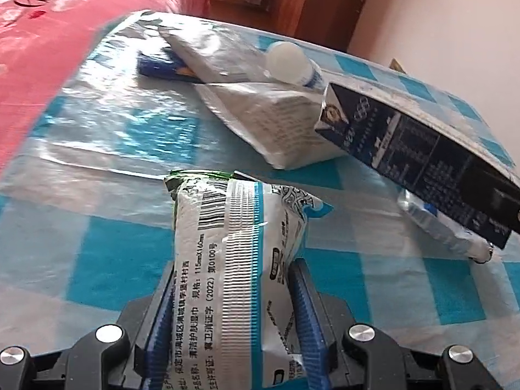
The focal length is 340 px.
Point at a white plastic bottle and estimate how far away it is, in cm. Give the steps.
Location: (291, 68)
Edges: (265, 56), (320, 71)
Apparent size = √((320 - 265)² + (71 - 56)²) = 57 px
Actual size ≈ 5.1 cm
Distance from the camera = focal length · actual size / apparent size = 340 · 5.1 / 57 = 30.4 cm
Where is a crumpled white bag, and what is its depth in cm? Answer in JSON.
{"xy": [269, 117], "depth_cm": 22.4}
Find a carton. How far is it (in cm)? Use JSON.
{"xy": [406, 150], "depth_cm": 15.8}
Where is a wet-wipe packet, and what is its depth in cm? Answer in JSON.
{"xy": [236, 266], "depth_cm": 10.0}
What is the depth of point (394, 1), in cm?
116.5
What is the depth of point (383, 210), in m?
0.243
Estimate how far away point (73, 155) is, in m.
0.210
